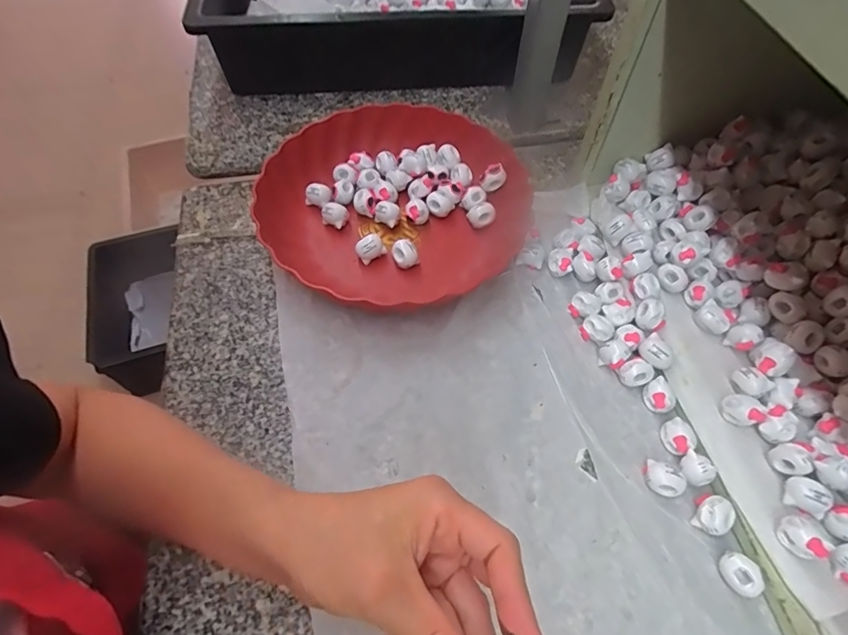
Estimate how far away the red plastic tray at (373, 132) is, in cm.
45.7
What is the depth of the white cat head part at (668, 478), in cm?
33.7
